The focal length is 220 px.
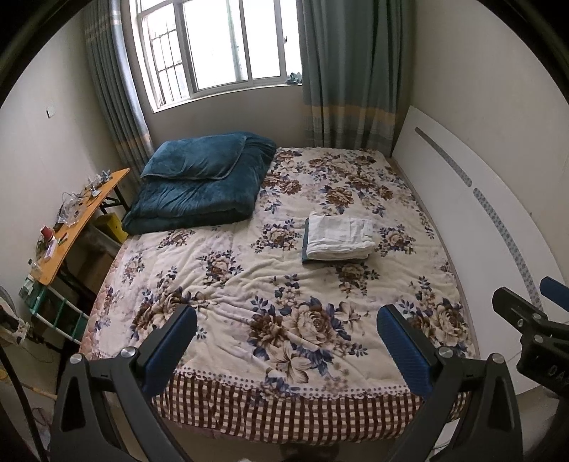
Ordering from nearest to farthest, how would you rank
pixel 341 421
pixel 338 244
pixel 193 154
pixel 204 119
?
1. pixel 341 421
2. pixel 338 244
3. pixel 193 154
4. pixel 204 119

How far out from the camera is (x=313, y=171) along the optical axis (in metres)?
1.352

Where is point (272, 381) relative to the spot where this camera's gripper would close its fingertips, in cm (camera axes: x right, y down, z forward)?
(-4.9, 40.8, 45.0)

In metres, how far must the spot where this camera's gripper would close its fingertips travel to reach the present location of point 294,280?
0.724

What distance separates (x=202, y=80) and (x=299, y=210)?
1.539 meters

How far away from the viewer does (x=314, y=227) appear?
0.906m

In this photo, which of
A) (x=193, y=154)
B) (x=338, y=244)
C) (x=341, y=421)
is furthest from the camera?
(x=193, y=154)

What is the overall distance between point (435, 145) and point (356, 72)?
79.3 cm

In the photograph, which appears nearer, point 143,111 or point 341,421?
point 341,421

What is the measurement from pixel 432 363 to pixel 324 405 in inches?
25.24

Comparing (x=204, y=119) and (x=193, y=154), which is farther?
(x=204, y=119)

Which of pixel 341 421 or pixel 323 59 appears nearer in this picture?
pixel 341 421

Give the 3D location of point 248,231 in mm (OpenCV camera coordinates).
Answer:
(-191, -43, 1043)

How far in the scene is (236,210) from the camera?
1.060 metres

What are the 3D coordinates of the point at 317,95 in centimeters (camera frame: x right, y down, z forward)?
(21.8, -107.1, 134.9)

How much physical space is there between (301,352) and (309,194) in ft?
2.740

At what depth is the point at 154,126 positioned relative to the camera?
162.6 centimetres

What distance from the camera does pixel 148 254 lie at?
98.5cm

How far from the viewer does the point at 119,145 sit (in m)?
1.560

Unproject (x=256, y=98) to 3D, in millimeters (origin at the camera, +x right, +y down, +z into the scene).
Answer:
(-259, -1161, 1501)

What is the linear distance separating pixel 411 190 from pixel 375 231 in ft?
1.773

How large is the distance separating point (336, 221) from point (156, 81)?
6.872 ft

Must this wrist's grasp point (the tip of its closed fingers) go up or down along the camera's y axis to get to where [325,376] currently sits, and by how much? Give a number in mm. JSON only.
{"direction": "down", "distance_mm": 396}

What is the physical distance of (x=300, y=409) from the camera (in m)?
0.513

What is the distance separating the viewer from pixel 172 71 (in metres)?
1.373

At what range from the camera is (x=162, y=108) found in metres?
1.527

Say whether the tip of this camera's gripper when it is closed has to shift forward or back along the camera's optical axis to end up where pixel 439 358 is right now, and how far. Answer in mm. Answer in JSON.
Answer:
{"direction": "back", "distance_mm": 64}
